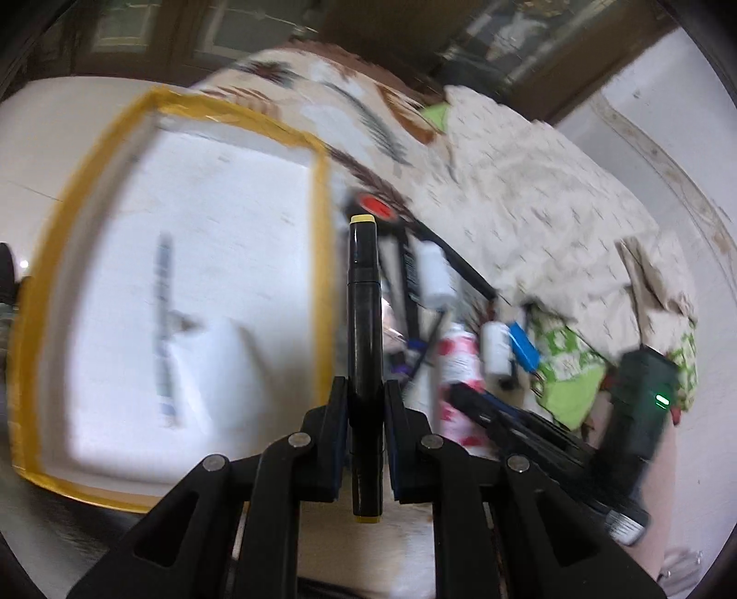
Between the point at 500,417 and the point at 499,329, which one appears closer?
the point at 500,417

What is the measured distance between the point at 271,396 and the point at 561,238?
0.410 m

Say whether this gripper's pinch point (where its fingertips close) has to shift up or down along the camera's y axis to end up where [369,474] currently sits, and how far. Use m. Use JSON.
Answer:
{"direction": "down", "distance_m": 0.033}

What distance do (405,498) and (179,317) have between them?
16.0 cm

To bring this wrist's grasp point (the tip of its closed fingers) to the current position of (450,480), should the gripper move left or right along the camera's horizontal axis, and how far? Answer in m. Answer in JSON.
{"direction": "right", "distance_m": 0.021}

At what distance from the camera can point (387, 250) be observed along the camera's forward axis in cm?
27.6

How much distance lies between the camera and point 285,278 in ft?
0.669

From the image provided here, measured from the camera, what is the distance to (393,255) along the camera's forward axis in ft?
0.910

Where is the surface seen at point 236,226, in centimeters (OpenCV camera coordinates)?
(-10.0, -6.6, 19.5)

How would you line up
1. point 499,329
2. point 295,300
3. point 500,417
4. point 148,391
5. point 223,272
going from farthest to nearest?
point 499,329 > point 295,300 > point 223,272 > point 500,417 > point 148,391

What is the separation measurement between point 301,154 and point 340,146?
0.084m

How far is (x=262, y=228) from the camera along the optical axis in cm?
20.8

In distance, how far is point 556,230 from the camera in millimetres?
329

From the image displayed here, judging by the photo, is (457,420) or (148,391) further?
(457,420)

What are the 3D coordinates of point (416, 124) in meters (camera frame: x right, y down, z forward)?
(0.090, -0.333, 0.422)

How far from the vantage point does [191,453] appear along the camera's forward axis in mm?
124

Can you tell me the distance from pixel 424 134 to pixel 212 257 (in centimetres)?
42.8

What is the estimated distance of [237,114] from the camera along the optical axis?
7.40 inches

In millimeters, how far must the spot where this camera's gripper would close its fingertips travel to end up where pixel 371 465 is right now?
39

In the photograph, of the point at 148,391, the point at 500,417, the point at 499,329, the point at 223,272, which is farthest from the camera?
the point at 499,329

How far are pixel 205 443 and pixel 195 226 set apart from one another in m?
0.149

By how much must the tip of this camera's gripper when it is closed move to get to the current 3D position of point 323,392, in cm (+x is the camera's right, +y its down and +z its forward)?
(-2.5, 1.3, 3.0)

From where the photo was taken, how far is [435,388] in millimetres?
239

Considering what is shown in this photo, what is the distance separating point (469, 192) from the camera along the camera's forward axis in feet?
1.128

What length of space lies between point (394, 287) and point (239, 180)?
17.1 cm

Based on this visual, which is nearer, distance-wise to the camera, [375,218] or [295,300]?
[295,300]

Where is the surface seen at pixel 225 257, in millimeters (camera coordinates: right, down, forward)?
(-100, -38, 183)
